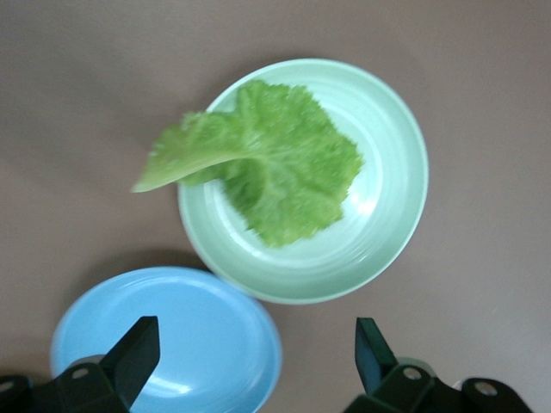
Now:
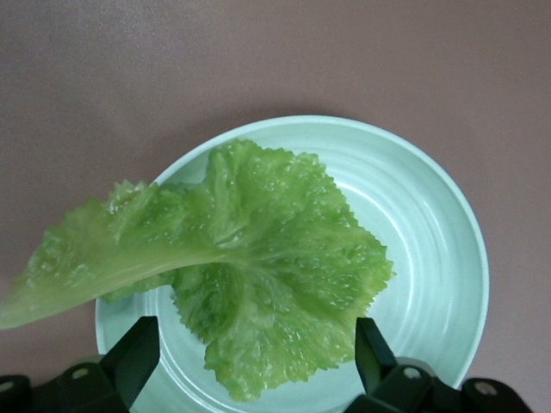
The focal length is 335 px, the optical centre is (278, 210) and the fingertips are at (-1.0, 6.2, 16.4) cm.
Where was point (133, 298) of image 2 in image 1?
[200, 187]
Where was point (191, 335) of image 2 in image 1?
[237, 213]
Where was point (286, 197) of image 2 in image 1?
[288, 116]
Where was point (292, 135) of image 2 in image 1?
[288, 74]
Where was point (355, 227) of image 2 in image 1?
[334, 133]
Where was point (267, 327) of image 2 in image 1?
[282, 198]
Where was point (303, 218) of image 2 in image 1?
[300, 129]
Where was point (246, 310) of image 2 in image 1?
[268, 187]
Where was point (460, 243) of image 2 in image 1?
[407, 140]
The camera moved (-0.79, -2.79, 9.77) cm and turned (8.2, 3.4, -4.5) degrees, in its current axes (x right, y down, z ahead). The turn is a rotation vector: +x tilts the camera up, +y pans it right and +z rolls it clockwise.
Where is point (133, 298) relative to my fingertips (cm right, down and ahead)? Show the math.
Same point in image 1: (200, 187)
Lens distortion: small
Corrected for the turn = (200, 187) rotated by (-8.2, -3.4, 4.5) degrees = (179, 228)
Shift in y = 228 − 298 = -70 px
Pixels from centre = 228 − 210 = 18 px
Depth = (focal length × move down − pixels from centre × move ahead) / shift = (335 × (-2.79) − 18 × 9.77) / (-70) = (-934.65 − 175.86) / (-70) = -1110.51 / (-70) = 15.9 cm
Right of the camera = (x − centre x) × depth / focal length = (133 − 278) × 15.9 / 335 = -6.9 cm
Down from the camera = (y − centre y) × depth / focal length = (298 − 210) × 15.9 / 335 = 4.2 cm
Offset = (right, down, depth) − fingertips = (-6.9, 4.2, 15.9) − (-1.0, 6.2, 16.4) = (-5.9, -2.0, -0.5) cm
Between the fingers? no
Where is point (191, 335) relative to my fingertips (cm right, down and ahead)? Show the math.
Same point in image 1: (237, 213)
Lens distortion: small
Corrected for the turn = (237, 213) rotated by (-8.2, -3.4, 4.5) degrees = (214, 257)
Shift in y = 257 − 335 = -78 px
Pixels from centre = 257 − 210 = 47 px
Depth = (focal length × move down − pixels from centre × move ahead) / shift = (335 × (-2.79) − 47 × 9.77) / (-78) = (-934.65 − 459.19) / (-78) = -1393.84 / (-78) = 17.9 cm
Right of the camera = (x − centre x) × depth / focal length = (191 − 278) × 17.9 / 335 = -4.6 cm
Down from the camera = (y − centre y) × depth / focal length = (335 − 210) × 17.9 / 335 = 6.7 cm
Offset = (right, down, depth) − fingertips = (-4.6, 6.7, 17.9) − (-1.0, 6.2, 16.4) = (-3.6, 0.5, 1.5) cm
Between the fingers? maybe
